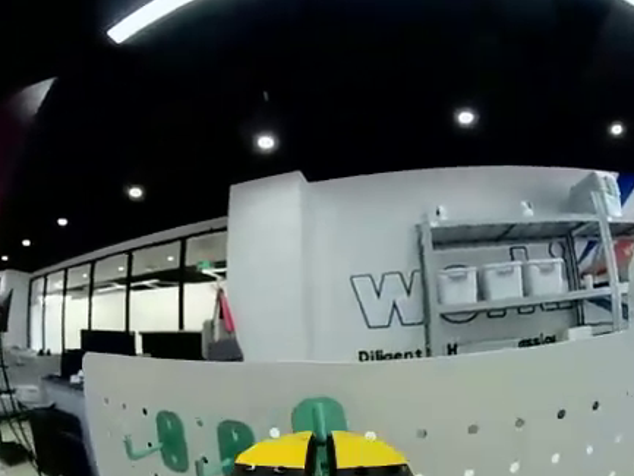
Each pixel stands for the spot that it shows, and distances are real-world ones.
| range the spot at (87, 303) to the spot at (412, 223) | 5.0m |
| nearer the camera, the spot at (123, 448) or the spot at (338, 232) | the spot at (123, 448) |
| the spot at (336, 341) z-depth | 2.5m |
| point-to-point distance the spot at (123, 448)–the spot at (338, 232) | 2.7m |
| camera range to the spot at (274, 141) | 2.4m |
| lens-to-spot at (412, 223) distance | 2.6m |
| deeper of the spot at (84, 343) and the spot at (87, 303) | the spot at (87, 303) |
| distance between the spot at (84, 343) and the spot at (274, 141) | 2.3m |
